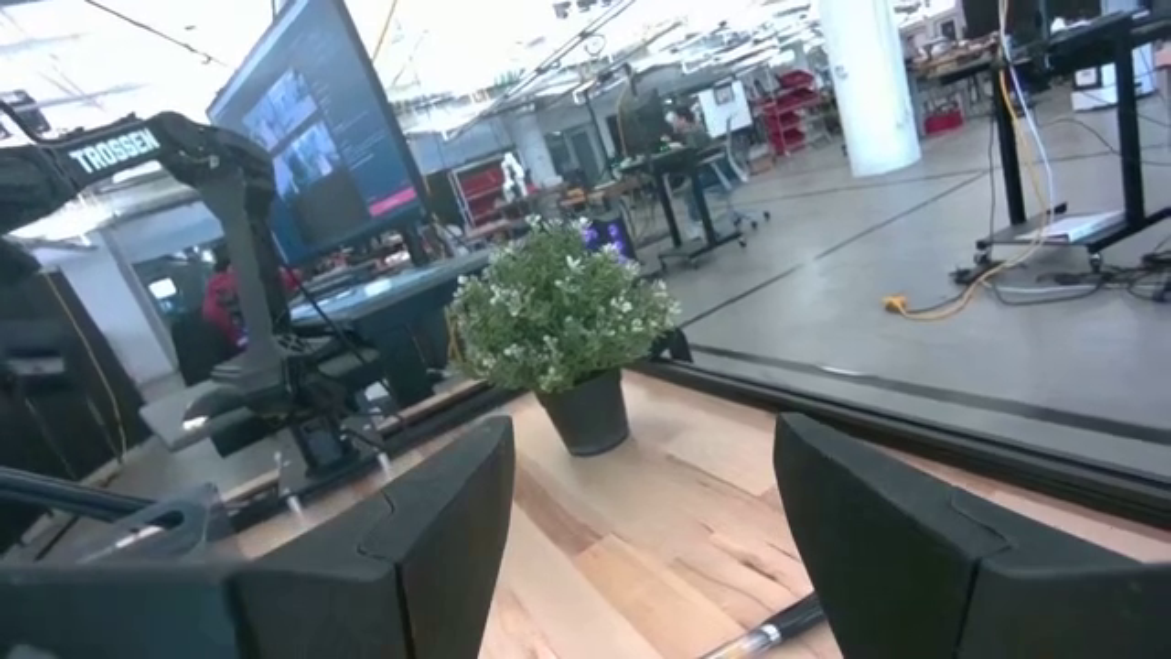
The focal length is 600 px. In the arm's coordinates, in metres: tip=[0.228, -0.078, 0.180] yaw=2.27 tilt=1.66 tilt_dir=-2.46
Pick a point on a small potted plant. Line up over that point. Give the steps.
Small potted plant: pixel (558, 313)
Spot straight below the gripper: below the picture
Offset right in the picture ≈ -0.054 m
Offset up in the picture ≈ 0.382 m
Picture right, in the arm's axes = (cos(yaw), sin(yaw)) = (cos(2.27), sin(2.27)) = (-0.644, 0.765)
Picture up, in the arm's axes = (-sin(yaw), cos(yaw)) = (-0.765, -0.644)
Move = offset right · picture right + offset up · picture up = -0.054 · (-0.644, 0.765) + 0.382 · (-0.765, -0.644) = (-0.257, -0.287) m
Target = tip + move = (0.228, -0.078) + (-0.257, -0.287) = (-0.029, -0.365) m
Distance to move = √((-0.257)² + (-0.287)²) = 0.385 m
Lined up already (within 0.02 m)? 0.385 ≥ 0.02, so no
